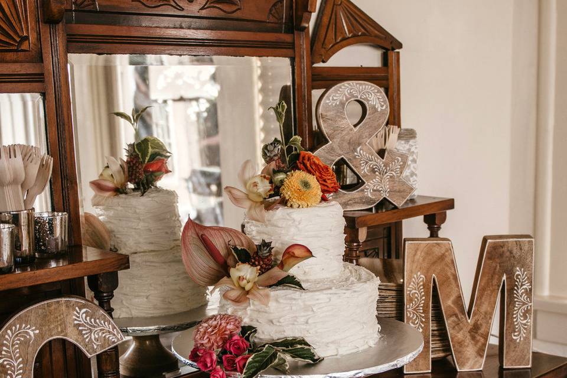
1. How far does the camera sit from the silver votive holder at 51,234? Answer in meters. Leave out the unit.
1.520
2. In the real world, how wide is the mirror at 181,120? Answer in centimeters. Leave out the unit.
36.9
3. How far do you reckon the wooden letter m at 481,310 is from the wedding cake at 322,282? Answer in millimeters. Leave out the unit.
372
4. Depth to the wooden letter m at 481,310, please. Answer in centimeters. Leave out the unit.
175.7
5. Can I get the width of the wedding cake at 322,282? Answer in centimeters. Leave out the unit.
24.1
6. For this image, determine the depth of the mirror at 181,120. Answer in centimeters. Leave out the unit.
176.6
